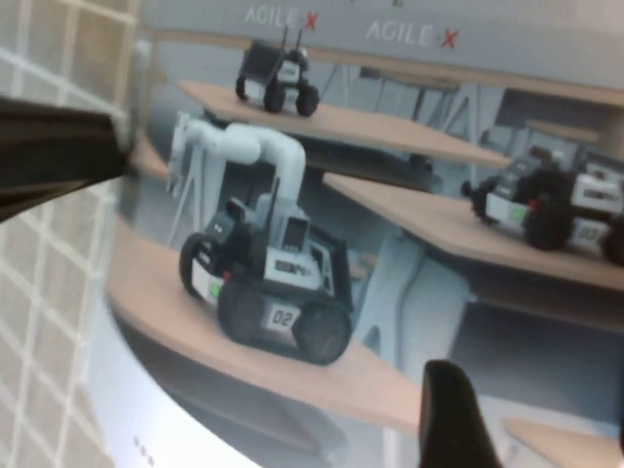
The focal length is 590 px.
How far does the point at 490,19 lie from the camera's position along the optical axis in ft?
0.42

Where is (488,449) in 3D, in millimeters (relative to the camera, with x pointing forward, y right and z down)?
(84, 25, 29)

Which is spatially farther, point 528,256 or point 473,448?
point 528,256

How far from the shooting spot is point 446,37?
0.14 metres

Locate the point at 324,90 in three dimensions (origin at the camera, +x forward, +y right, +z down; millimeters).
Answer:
(155, 4, -41)

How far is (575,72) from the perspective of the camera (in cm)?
12.0

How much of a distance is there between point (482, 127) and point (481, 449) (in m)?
0.07

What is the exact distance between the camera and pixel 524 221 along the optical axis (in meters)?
0.13

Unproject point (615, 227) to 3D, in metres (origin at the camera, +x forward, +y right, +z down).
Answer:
(0.120, 0.061, -0.004)

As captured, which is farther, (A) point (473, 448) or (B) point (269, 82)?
(B) point (269, 82)

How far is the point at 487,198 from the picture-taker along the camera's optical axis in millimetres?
133

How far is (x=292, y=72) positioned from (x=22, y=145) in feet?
0.29

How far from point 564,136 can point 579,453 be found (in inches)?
2.63

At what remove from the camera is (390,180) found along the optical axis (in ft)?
0.48

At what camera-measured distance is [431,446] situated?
0.277 feet

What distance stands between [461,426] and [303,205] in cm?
8.3

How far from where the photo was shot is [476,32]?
0.432 ft

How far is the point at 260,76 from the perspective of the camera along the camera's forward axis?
16.6 centimetres

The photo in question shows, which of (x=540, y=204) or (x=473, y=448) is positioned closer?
(x=473, y=448)
